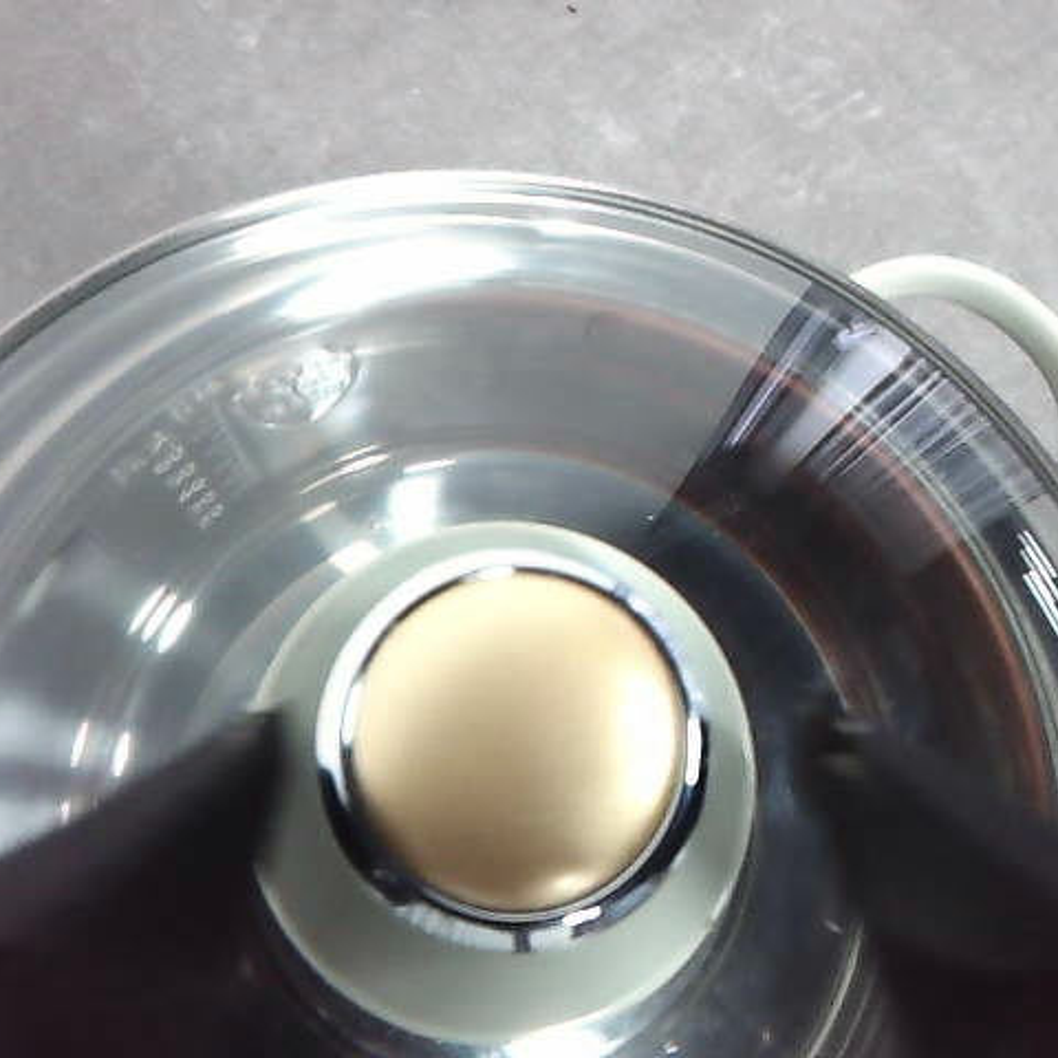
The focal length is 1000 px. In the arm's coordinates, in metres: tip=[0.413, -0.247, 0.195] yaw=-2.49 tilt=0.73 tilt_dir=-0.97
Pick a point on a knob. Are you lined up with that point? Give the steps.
Knob: at (512, 739)
Where the gripper would land if it went straight down: (544, 732)
Error right in the picture ≈ -0.004 m
Error up in the picture ≈ -0.002 m
Picture right, in the arm's axes = (cos(yaw), sin(yaw)) = (cos(-2.49), sin(-2.49)) = (-0.795, -0.606)
Picture up, in the arm's axes = (-sin(yaw), cos(yaw)) = (0.606, -0.795)
Move = error right * picture right + error up * picture up = -0.004 * (-0.795, -0.606) + (-0.002) * (0.606, -0.795) = (0.002, 0.004) m
Goal = tip + move = (0.413, -0.247) + (0.002, 0.004) = (0.415, -0.243) m
Length of the move = sqrt(0.002^2 + 0.004^2) = 0.004 m
Lined up (within 0.02 m)? 0.004 < 0.02, so yes
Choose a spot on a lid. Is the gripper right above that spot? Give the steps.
Lid: at (483, 397)
Where the gripper would land if it went straight down: (544, 732)
Error right in the picture ≈ -0.011 m
Error up in the picture ≈ 0.084 m
Picture right, in the arm's axes = (cos(yaw), sin(yaw)) = (cos(-2.49), sin(-2.49)) = (-0.795, -0.606)
Picture up, in the arm's axes = (-sin(yaw), cos(yaw)) = (0.606, -0.795)
Move = error right * picture right + error up * picture up = -0.011 * (-0.795, -0.606) + 0.084 * (0.606, -0.795) = (0.060, -0.060) m
Goal = tip + move = (0.413, -0.247) + (0.060, -0.060) = (0.473, -0.307) m
Length of the move = sqrt(0.060^2 + (-0.060)^2) = 0.085 m
Lined up (within 0.02 m)? 0.085 >= 0.02, so no
